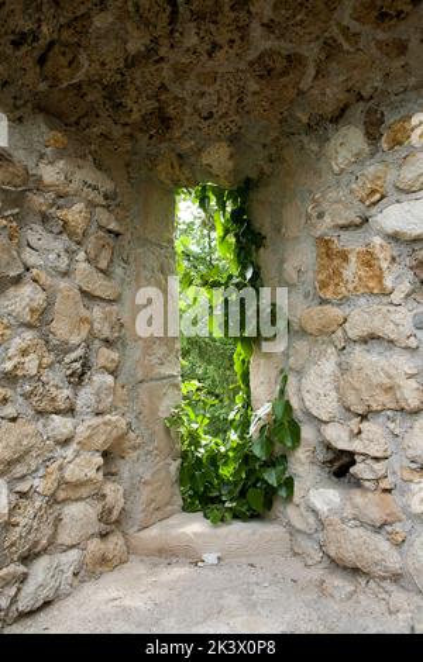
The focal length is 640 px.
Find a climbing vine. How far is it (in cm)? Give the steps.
Location: (237, 450)
Edges: (220, 188), (237, 517)
Size in the image = √((237 − 220)² + (517 − 188)²) = 329 px
True size ≈ 93.5 cm
Distance from the camera = focal length × true size ÷ size in the image = 640 × 93.5 ÷ 329 = 181.9 cm
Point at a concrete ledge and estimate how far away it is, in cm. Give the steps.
Location: (210, 538)
Edges: (127, 538), (288, 538)
Size in the image = 288 − 127 = 161 px
True size ≈ 41.6 cm
Distance from the camera = focal length × true size ÷ size in the image = 640 × 41.6 ÷ 161 = 165.4 cm
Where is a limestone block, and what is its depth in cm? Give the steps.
Location: (361, 550)
Edges: (325, 531), (401, 571)
Size in the image = √((401 − 325)² + (571 − 531)²) = 86 px
True size ≈ 19.5 cm
Distance from the camera = focal length × true size ÷ size in the image = 640 × 19.5 ÷ 86 = 145.1 cm
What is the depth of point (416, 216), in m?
1.408
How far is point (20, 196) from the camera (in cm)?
147.9
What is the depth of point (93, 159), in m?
1.639
